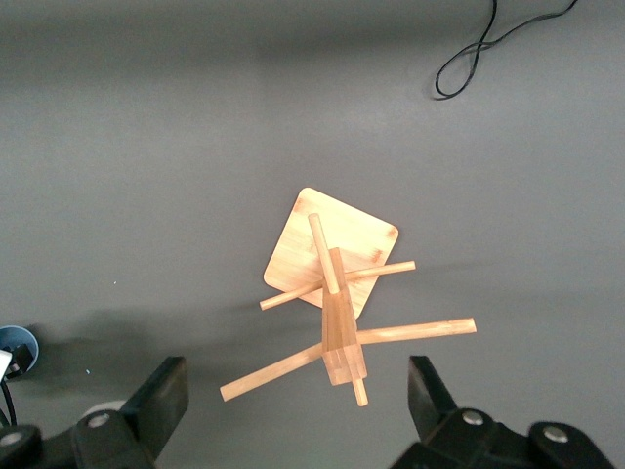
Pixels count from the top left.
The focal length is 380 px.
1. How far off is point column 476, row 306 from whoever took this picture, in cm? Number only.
60
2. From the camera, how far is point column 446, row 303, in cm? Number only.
60
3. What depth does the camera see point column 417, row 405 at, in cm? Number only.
14
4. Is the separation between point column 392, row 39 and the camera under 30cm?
nope
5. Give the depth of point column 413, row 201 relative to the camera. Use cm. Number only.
58
